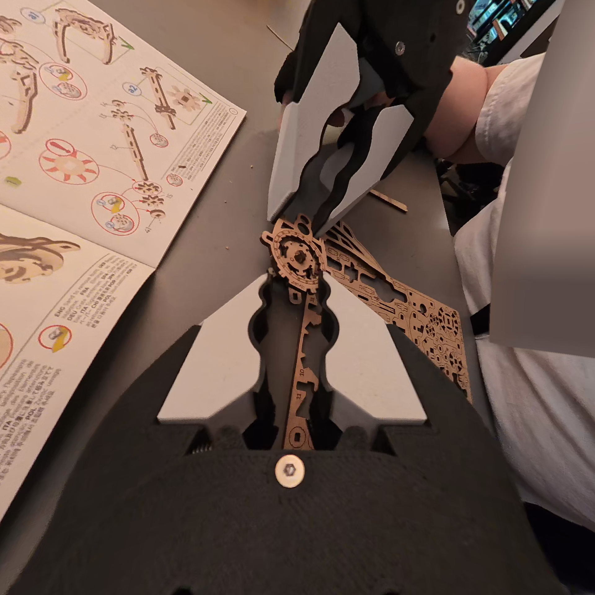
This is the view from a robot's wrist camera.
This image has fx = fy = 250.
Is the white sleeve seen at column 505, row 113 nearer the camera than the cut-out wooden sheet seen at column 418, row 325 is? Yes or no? No.
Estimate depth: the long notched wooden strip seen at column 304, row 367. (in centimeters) Approximately 15.5 cm.
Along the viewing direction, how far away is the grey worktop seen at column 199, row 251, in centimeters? Approximately 14.6 cm.
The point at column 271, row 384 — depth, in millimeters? Approximately 141 mm.
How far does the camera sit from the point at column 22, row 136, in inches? Approximately 4.6 in.
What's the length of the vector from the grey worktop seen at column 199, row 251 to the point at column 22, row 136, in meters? Approximately 0.092 m.
